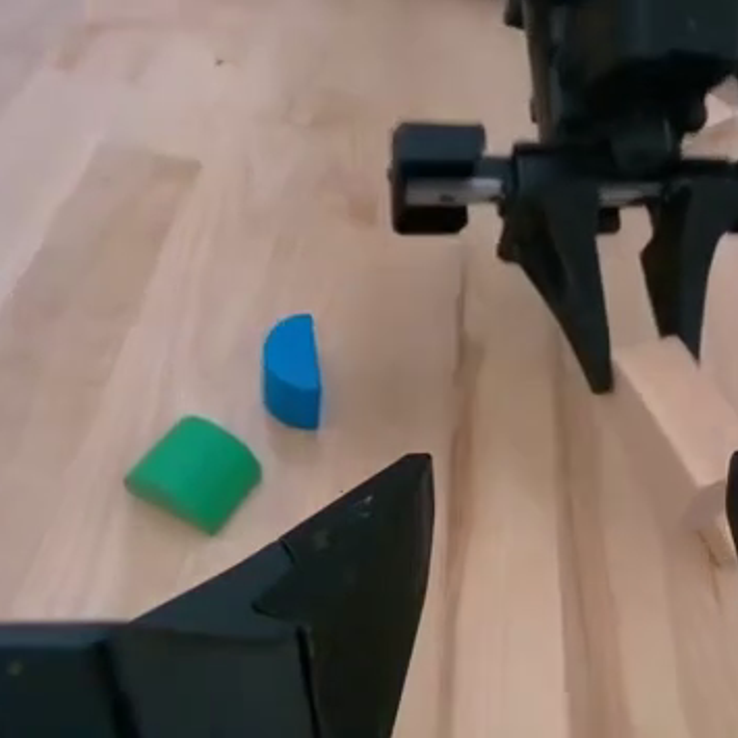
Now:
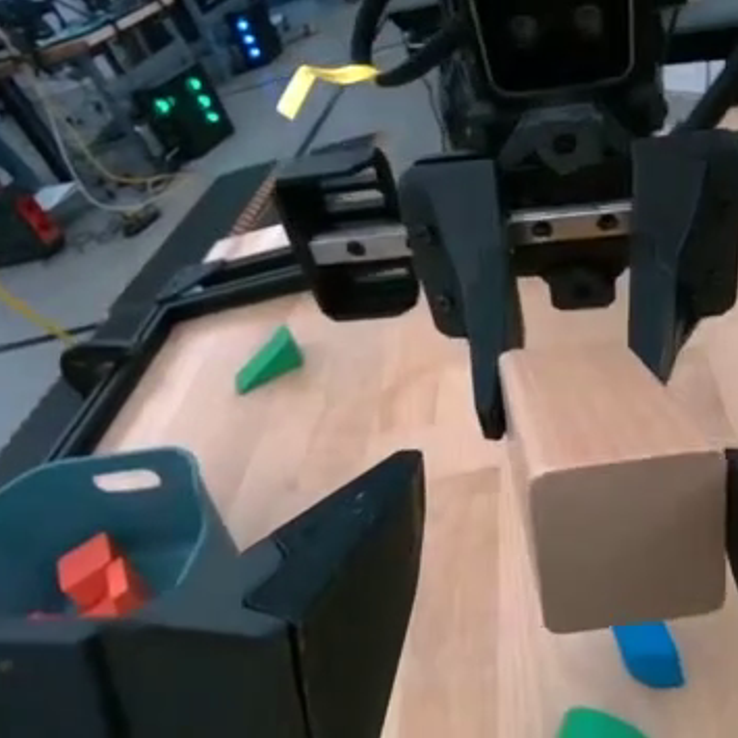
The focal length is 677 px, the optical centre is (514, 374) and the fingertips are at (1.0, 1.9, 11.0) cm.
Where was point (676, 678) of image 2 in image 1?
[311, 420]
